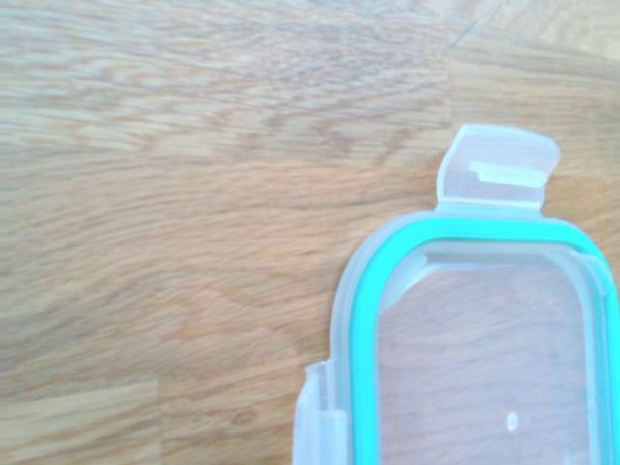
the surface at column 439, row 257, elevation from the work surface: 0.0cm
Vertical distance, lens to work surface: 12.8cm
